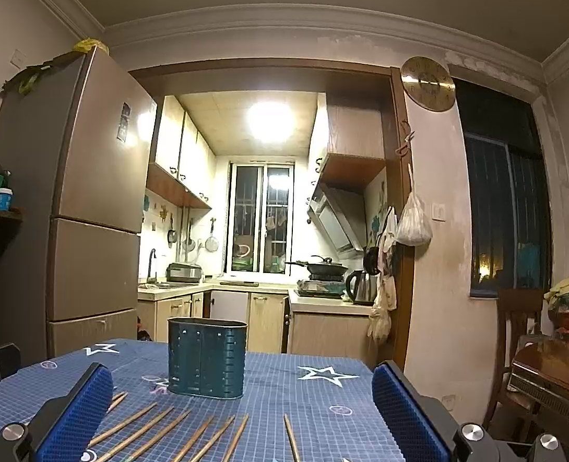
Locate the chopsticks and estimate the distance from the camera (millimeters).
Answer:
(184, 452), 313 millimeters

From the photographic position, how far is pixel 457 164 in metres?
1.56

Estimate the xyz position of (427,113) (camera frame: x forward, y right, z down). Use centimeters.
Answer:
(159.5, 80.8, -67.0)

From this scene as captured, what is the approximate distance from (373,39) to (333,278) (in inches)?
66.35

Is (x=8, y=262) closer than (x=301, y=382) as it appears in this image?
No

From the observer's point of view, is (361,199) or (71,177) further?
(361,199)

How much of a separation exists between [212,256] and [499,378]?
3108 mm

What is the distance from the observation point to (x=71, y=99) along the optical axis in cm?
91.6

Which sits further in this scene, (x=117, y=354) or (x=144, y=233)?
(x=144, y=233)

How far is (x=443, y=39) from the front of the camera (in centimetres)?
164.2

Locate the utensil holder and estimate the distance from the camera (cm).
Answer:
(207, 358), 52.7 cm

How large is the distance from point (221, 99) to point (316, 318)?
6.118 feet

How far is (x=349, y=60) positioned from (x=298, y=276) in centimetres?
254.2

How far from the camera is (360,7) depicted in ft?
5.25

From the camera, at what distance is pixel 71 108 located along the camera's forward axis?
0.91 meters

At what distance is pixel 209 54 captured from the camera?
1.65 m

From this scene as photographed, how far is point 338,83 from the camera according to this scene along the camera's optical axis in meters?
1.76

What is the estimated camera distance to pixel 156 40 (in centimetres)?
168.1

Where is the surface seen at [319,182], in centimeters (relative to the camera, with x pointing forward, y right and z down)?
(241.1, 26.9, -36.7)
